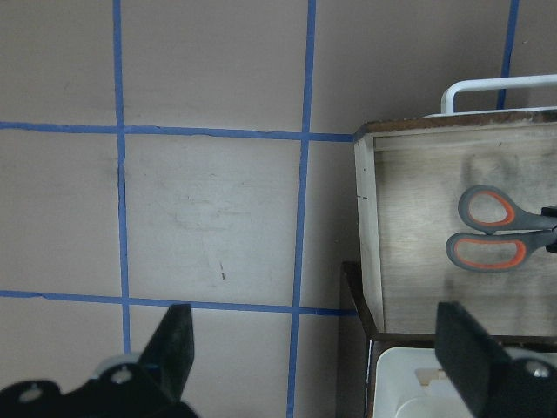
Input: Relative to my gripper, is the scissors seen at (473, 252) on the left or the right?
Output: right
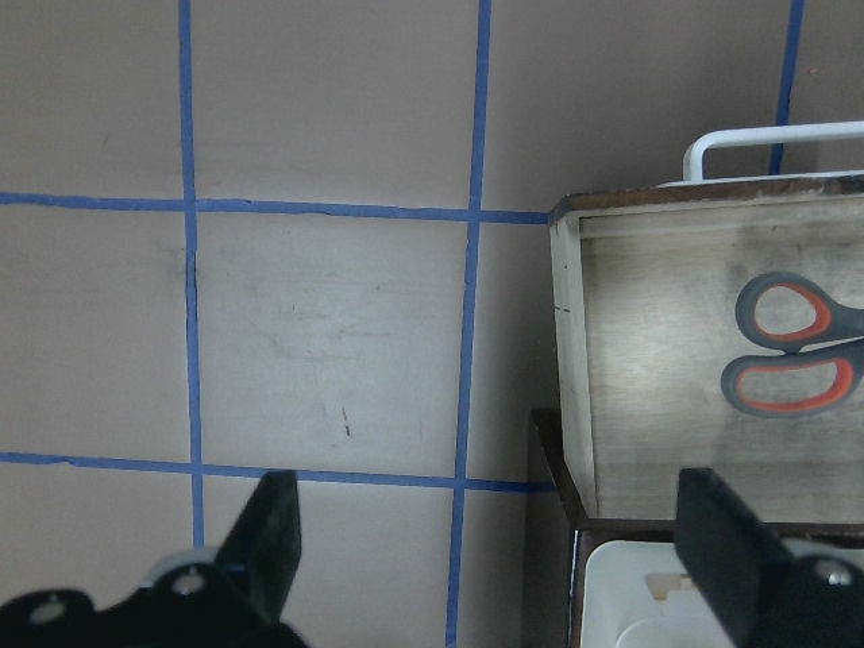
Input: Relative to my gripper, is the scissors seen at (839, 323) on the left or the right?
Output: right
